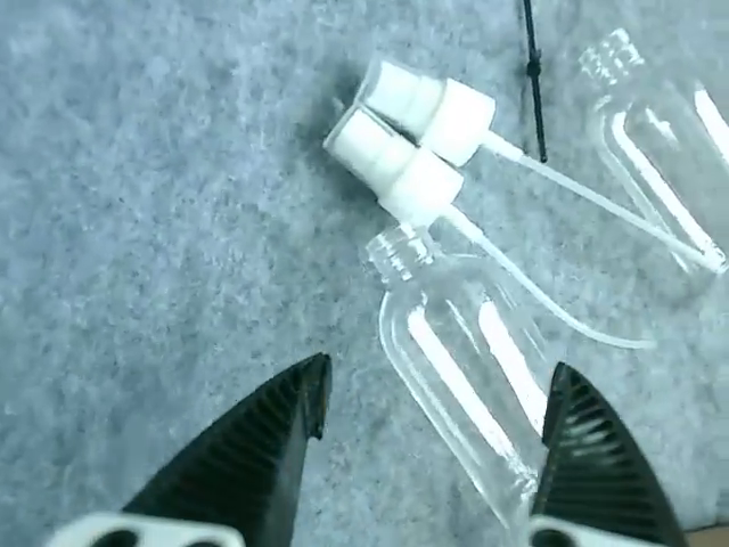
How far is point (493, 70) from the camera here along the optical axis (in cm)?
18.3

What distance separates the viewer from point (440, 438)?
0.565 ft

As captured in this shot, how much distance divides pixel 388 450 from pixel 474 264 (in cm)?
6.8

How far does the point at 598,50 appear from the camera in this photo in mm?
195

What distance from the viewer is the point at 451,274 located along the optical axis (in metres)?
0.175

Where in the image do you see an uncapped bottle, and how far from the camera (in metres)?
(457, 343), 0.175 metres

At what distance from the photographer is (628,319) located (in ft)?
0.643

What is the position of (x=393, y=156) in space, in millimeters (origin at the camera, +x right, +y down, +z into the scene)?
(5, -35, 152)

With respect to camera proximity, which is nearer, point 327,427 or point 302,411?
point 302,411

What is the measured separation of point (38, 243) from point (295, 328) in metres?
0.074

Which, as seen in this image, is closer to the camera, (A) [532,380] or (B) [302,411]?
(B) [302,411]

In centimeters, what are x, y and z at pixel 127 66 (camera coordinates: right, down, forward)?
(-7.2, -6.0, 14.8)

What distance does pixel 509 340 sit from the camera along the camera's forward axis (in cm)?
18.1

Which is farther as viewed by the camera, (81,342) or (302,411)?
(81,342)

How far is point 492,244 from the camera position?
0.180m

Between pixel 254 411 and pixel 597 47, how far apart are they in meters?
0.182

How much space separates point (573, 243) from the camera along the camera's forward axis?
7.48 inches

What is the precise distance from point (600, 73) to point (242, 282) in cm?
15.3
